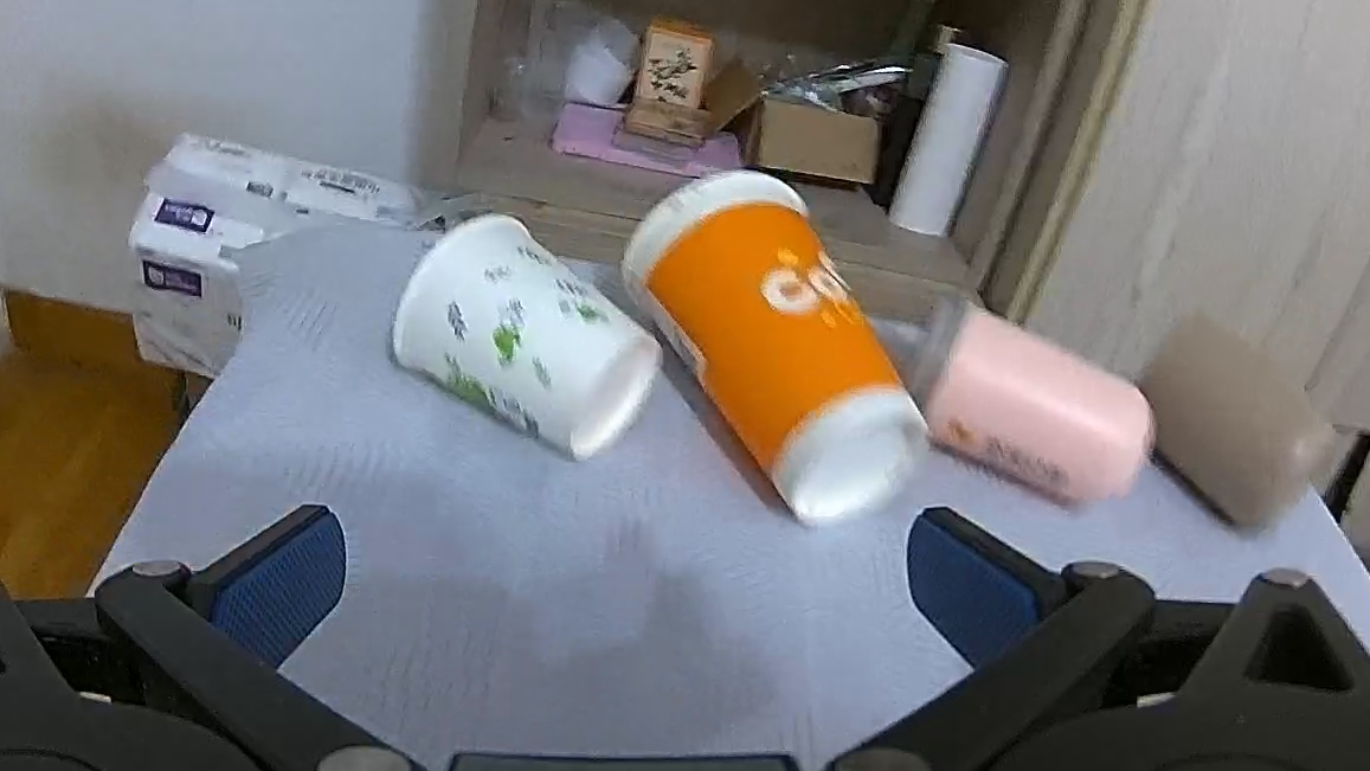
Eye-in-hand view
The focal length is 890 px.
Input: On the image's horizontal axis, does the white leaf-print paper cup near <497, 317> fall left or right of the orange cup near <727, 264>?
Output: left
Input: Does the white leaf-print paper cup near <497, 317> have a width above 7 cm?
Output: no
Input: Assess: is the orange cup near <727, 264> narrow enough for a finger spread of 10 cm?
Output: yes
